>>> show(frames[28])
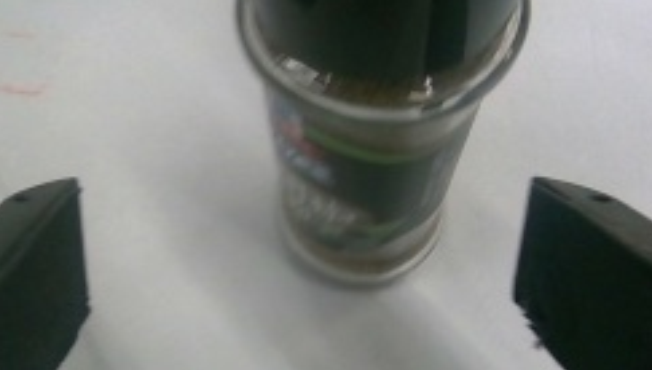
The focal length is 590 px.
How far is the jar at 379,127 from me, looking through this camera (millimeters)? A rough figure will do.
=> about 85 mm
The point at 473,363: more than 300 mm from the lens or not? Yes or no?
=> no
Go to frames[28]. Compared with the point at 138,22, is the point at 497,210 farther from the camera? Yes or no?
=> no
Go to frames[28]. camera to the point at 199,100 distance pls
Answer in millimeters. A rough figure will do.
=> about 173 mm
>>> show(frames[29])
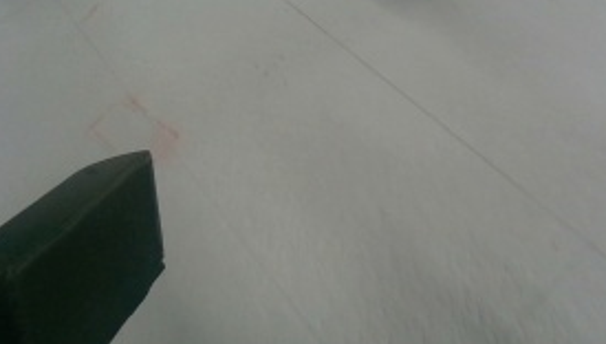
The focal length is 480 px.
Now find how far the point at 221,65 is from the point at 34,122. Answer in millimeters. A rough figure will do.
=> about 97 mm
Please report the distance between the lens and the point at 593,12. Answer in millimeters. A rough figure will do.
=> about 202 mm
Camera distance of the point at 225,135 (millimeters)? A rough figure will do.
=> about 218 mm
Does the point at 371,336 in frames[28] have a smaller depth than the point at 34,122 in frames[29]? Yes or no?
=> yes
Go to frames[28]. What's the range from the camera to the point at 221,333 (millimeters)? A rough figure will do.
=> about 141 mm
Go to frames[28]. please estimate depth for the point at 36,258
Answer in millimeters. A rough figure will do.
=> about 72 mm
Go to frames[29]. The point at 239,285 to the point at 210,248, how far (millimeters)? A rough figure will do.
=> about 20 mm
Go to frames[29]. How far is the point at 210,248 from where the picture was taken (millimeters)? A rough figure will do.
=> about 197 mm
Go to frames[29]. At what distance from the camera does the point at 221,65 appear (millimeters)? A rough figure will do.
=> about 238 mm
